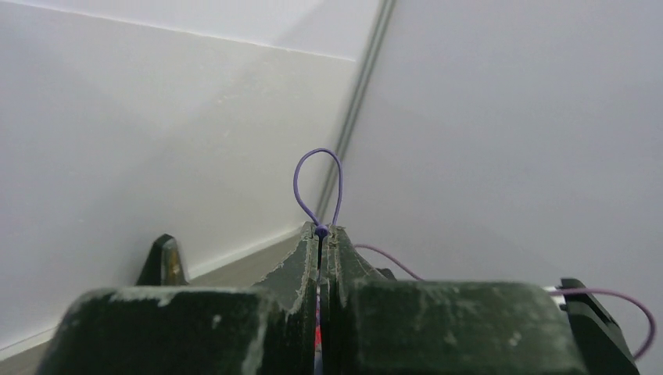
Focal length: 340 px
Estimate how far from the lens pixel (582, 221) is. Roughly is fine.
0.74 meters from the camera.
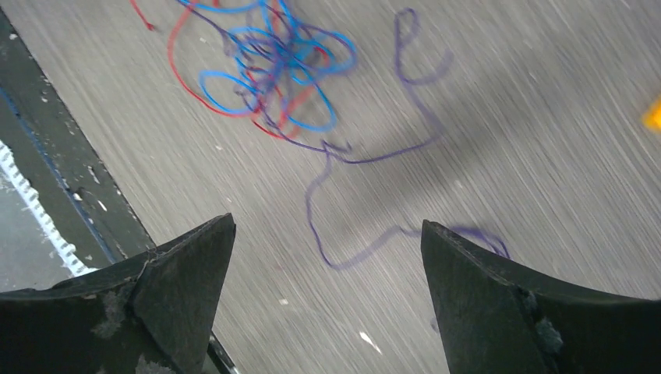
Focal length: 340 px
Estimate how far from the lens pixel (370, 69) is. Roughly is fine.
0.26 meters from the camera.
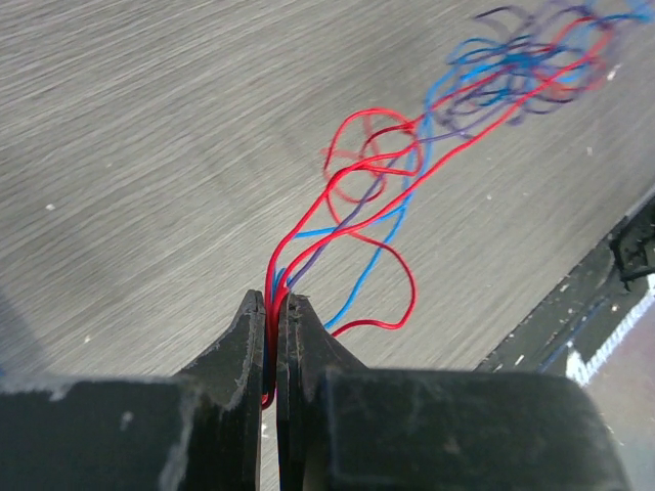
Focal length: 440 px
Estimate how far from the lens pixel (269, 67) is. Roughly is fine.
0.27 meters from the camera.
